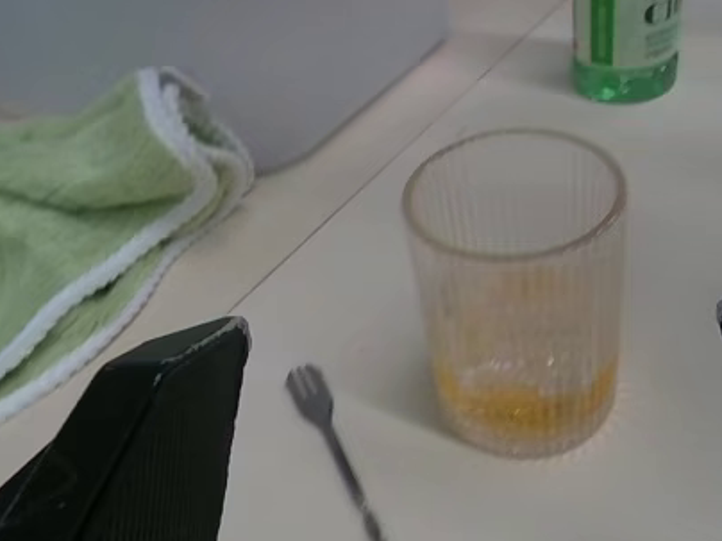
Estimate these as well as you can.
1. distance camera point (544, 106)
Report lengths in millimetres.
421 millimetres
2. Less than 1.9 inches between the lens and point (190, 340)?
no
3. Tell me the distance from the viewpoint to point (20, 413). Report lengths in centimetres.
31.2 centimetres
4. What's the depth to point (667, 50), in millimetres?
389 millimetres
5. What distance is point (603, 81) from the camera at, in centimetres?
40.2 centimetres
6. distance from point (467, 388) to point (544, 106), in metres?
0.245 metres
